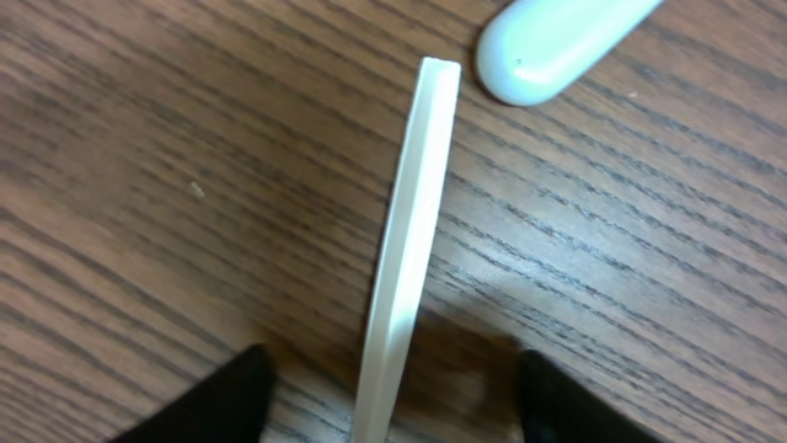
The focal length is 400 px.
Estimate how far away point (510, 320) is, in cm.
9.7
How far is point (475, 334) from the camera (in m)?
0.10
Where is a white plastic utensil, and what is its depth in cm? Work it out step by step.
Location: (402, 262)
Edge pixels: (381, 247), (428, 257)
Apparent size = √((428 - 381)² + (257 - 247)²) = 48 px
Real size ≈ 1.1 cm
Depth = focal length · real size / apparent size = 400 · 1.1 / 48 = 9.2 cm
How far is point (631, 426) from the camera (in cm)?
6.0
